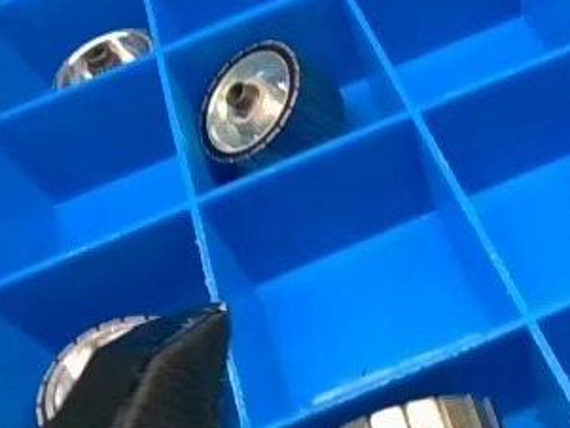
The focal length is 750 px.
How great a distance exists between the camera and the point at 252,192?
0.181 meters

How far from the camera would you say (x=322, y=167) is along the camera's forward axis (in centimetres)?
18.1

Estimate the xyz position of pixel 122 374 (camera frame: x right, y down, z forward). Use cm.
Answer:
(-1.6, 1.6, 7.9)

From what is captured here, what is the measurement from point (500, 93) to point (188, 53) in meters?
0.089

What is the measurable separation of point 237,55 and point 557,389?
0.429ft

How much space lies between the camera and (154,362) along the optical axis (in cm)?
8.1

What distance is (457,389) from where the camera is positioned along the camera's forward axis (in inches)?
5.80

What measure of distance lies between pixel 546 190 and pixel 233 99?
0.296 feet

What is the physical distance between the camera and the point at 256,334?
0.180 meters

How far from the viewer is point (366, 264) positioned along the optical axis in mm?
200

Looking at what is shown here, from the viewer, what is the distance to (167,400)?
0.081 meters

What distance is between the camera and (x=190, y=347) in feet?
0.294

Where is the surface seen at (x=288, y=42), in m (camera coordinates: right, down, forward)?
(0.002, -0.050, 0.220)

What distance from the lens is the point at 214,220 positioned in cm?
18.3

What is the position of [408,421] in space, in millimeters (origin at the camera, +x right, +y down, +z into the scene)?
(23, 38, 135)
